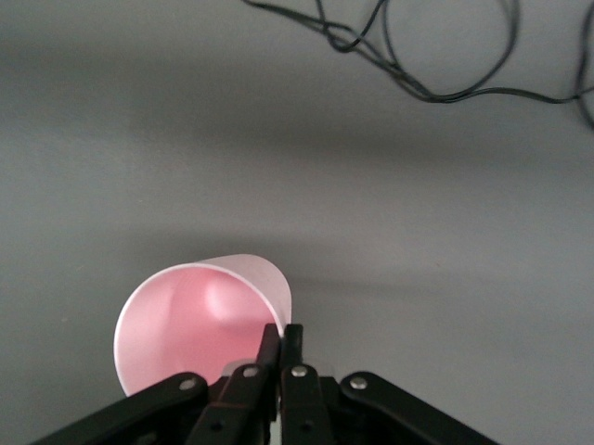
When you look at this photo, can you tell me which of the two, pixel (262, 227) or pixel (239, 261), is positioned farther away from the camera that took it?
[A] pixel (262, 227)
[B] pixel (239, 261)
[A]
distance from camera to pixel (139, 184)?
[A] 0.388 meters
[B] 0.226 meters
[A]
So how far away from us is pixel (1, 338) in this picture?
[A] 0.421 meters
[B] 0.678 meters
[A]
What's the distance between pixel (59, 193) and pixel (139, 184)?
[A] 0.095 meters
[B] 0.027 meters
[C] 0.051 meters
[A]
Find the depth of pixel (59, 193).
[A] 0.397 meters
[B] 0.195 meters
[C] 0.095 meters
[A]
